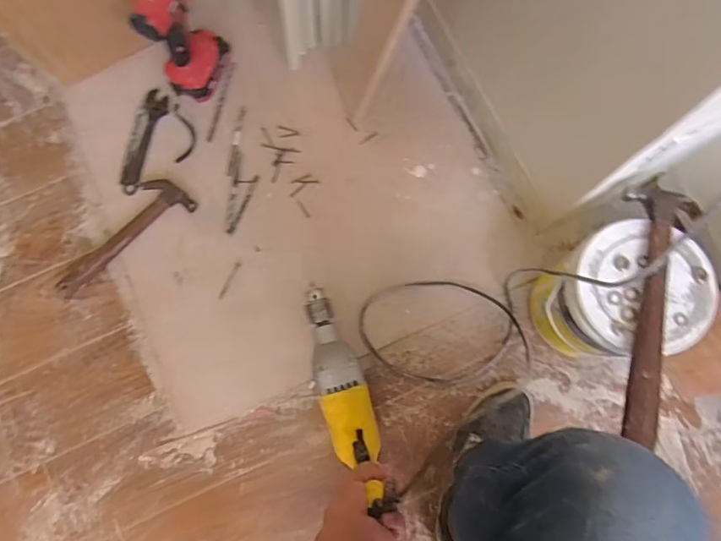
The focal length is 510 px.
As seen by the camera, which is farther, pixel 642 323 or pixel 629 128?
pixel 629 128

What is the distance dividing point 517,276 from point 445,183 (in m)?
0.202

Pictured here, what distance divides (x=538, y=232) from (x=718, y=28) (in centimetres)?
36.3

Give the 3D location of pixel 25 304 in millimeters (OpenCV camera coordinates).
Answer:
(-563, 57, 858)

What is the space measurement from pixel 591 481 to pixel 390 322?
0.501 meters

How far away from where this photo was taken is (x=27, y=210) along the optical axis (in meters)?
0.900

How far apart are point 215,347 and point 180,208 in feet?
0.794

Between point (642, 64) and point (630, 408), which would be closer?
point (630, 408)

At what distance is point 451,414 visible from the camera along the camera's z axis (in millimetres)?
819

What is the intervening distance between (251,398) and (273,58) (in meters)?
0.604

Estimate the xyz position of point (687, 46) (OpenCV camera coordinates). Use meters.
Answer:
(0.418, -0.287, 0.654)

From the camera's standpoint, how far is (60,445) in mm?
807

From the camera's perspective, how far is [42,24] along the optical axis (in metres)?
0.796

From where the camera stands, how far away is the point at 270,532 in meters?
0.789

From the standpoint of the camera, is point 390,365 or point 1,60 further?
point 1,60

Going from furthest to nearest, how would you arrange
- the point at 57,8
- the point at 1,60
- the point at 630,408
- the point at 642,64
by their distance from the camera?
the point at 1,60 > the point at 57,8 > the point at 642,64 > the point at 630,408

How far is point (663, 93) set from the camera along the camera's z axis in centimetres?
69.2

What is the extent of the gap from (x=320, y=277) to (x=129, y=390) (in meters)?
0.356

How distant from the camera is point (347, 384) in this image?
2.422 feet

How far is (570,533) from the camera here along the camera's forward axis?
0.341 meters

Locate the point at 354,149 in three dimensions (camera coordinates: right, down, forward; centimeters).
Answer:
(-1.0, -21.4, 89.9)

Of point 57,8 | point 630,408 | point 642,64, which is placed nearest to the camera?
point 630,408

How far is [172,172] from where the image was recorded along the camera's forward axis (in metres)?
0.876
